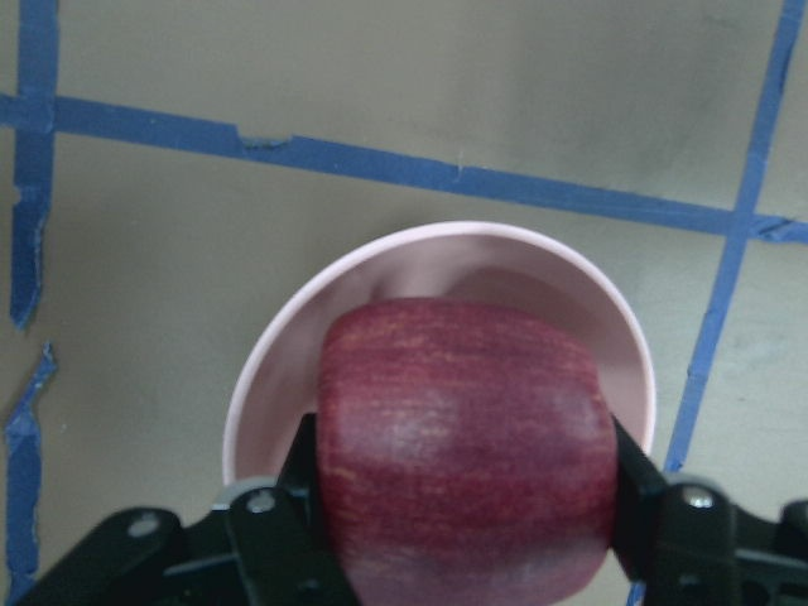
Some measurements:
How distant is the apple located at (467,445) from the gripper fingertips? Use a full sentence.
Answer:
The gap from the gripper tips to the apple located at (467,445) is around 3.8 centimetres.
